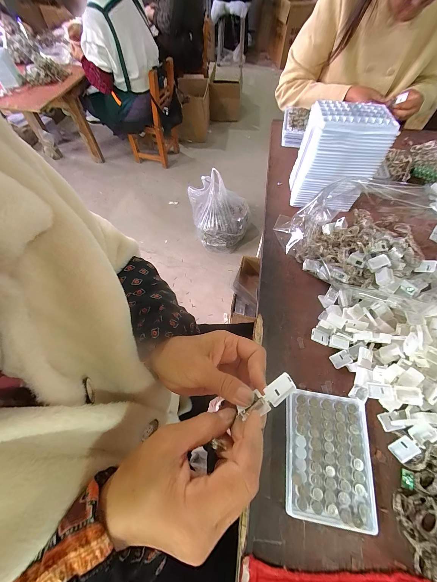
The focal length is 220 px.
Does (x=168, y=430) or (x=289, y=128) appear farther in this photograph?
(x=289, y=128)

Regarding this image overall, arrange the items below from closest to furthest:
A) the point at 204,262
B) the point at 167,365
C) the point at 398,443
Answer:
the point at 167,365 < the point at 398,443 < the point at 204,262

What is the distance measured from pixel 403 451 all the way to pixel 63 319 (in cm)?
40.8

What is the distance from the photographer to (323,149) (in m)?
0.390

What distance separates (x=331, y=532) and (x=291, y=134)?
764 mm

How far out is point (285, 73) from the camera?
774 millimetres

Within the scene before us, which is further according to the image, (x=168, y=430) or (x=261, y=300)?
(x=261, y=300)

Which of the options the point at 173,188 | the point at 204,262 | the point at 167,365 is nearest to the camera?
the point at 167,365

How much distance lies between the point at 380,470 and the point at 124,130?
2.106 m

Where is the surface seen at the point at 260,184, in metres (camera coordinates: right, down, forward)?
(0.308, -0.779, 1.612)

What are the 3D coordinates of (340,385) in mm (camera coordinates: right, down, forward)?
(177, 138, 320)

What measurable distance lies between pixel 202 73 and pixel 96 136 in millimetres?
1065

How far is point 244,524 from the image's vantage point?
0.250 metres

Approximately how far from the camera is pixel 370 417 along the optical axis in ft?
0.972

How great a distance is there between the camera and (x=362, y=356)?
31.9cm

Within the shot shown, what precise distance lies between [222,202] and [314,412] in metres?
1.120

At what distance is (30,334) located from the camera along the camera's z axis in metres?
0.137

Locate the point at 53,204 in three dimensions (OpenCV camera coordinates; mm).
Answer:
(-135, -71, 181)

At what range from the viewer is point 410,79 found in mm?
705

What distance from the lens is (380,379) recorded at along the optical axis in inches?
11.59

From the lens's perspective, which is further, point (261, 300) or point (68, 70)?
point (68, 70)

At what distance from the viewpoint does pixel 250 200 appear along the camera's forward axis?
1672 millimetres

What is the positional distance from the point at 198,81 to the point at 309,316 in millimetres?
2360
